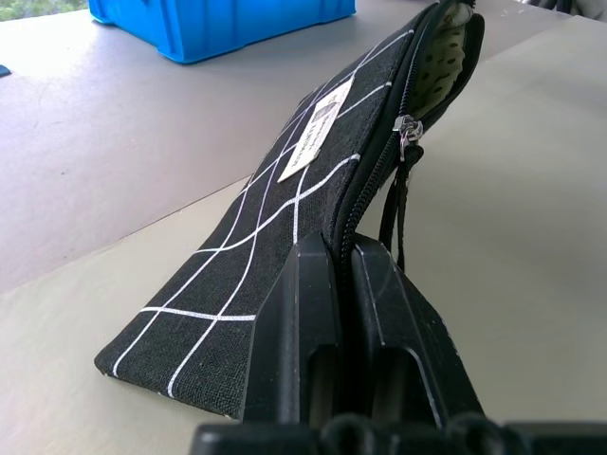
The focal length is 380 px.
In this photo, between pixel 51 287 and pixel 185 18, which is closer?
pixel 51 287

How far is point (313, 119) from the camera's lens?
0.169 m

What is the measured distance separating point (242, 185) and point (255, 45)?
234 mm

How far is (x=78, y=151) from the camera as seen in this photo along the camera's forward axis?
0.241m

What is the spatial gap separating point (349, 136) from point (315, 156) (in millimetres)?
20

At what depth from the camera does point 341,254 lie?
0.084 metres

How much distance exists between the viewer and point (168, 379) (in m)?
0.124

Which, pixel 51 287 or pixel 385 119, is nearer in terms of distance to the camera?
pixel 385 119

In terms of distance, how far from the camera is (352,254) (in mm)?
83

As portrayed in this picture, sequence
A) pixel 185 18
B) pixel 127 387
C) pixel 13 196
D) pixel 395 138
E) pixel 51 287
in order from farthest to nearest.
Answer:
pixel 185 18, pixel 13 196, pixel 51 287, pixel 127 387, pixel 395 138

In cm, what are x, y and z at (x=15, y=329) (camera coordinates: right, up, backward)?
(-11.9, -4.2, -15.3)

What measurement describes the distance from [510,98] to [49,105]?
384mm

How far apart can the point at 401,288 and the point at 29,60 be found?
410 millimetres

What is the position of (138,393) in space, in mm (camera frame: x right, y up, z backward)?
(-62, -62, -140)

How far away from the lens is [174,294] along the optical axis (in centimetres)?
15.5

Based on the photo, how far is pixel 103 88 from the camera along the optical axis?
1.000 ft

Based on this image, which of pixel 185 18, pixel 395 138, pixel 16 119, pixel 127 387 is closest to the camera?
pixel 395 138

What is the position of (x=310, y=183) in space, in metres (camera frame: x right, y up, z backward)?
(0.002, 0.015, -0.128)

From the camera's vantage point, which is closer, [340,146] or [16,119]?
[340,146]

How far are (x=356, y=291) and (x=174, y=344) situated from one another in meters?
0.087

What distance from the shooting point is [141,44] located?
37.8 cm

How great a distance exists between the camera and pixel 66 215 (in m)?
0.200

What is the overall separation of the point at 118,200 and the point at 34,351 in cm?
9.2
